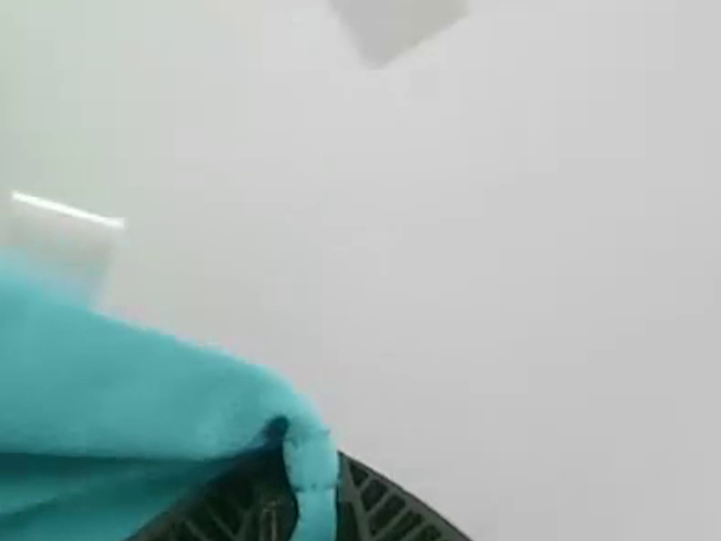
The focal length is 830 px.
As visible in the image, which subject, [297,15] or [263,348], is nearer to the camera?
[297,15]

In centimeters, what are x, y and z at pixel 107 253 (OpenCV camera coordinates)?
(-15.0, -1.0, 49.7)

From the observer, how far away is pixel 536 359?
1.614 ft

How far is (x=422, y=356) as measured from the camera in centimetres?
50.1

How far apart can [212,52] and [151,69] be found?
0.035m

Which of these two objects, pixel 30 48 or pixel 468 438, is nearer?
pixel 30 48

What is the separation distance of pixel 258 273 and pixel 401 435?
0.141 m

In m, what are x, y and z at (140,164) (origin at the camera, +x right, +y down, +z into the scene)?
(-0.123, -0.059, 0.472)

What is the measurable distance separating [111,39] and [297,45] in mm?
97

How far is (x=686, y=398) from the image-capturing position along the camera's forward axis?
49.0 centimetres

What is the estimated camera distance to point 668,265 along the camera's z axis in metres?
0.456

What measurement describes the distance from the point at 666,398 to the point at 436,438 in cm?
14.2

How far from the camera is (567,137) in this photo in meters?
0.436

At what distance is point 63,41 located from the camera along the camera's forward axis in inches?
17.65

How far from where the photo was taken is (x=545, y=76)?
0.428 m

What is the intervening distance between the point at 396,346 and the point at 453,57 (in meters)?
0.171

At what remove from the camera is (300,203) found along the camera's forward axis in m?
0.469

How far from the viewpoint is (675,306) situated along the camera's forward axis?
466 mm

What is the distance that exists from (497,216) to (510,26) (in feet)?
0.319

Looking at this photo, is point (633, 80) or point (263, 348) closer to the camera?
point (633, 80)

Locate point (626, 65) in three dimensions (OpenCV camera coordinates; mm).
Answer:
(132, -102, 422)
